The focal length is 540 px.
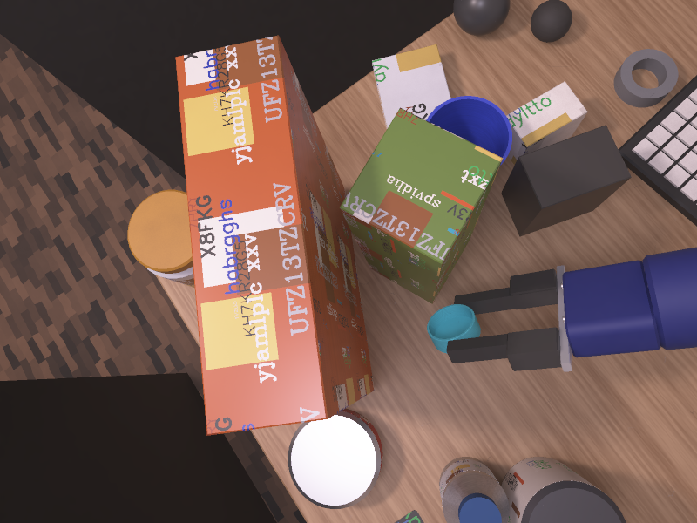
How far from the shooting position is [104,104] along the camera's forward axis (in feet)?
2.838

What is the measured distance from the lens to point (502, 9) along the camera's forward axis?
0.528 meters

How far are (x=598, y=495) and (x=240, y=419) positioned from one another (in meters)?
0.274

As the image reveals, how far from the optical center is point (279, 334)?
265 mm

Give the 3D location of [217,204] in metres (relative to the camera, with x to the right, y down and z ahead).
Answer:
(-0.069, -0.030, 0.282)

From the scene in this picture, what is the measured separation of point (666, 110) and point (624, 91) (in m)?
0.043

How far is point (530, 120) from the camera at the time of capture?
0.491 meters

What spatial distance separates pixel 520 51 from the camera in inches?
22.20

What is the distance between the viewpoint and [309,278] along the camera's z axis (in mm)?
269

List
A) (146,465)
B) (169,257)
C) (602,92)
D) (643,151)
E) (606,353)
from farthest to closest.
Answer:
1. (146,465)
2. (602,92)
3. (643,151)
4. (169,257)
5. (606,353)

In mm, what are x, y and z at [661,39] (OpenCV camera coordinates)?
(320, -226, 547)

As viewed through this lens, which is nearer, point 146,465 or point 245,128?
point 245,128

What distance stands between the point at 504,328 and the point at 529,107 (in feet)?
0.681

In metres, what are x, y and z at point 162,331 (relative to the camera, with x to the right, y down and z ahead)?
(-0.445, 0.168, 1.282)

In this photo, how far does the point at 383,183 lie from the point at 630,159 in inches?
12.51

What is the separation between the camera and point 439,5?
122.5 centimetres

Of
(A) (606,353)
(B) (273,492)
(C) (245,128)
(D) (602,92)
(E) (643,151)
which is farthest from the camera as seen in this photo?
(B) (273,492)

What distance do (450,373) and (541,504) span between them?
0.152m

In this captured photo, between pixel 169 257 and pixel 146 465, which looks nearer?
pixel 169 257

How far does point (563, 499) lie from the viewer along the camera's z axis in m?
0.381

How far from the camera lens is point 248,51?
0.971ft

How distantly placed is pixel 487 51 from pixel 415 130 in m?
0.299
